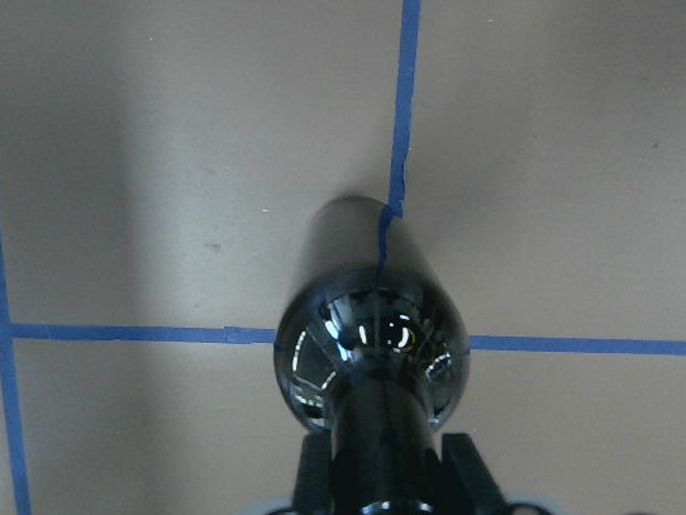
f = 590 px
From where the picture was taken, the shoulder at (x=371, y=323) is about 7.6in away.
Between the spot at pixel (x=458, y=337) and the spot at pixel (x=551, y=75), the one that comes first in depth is the spot at pixel (x=458, y=337).
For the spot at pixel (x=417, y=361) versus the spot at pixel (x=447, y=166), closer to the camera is the spot at pixel (x=417, y=361).
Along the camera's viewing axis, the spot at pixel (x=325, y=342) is 7.7in out.
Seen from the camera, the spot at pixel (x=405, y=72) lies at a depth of 13.1in.
